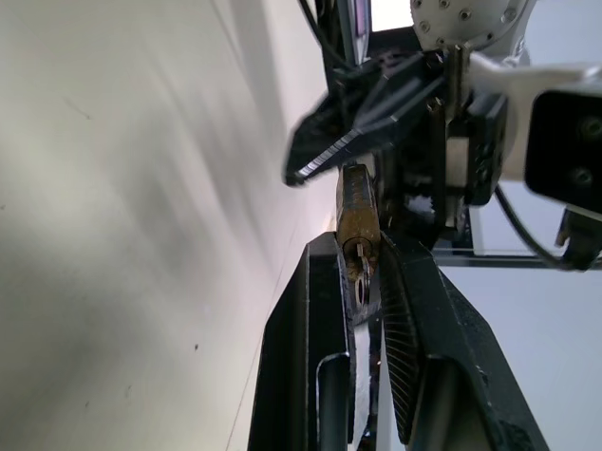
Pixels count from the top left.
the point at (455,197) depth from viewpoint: 13.6 cm.
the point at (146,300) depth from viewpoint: 15.5 cm.
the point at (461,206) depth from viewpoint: 13.9 cm.
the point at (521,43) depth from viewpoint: 16.1 cm.
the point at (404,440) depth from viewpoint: 6.6 cm.
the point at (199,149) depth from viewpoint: 19.9 cm.
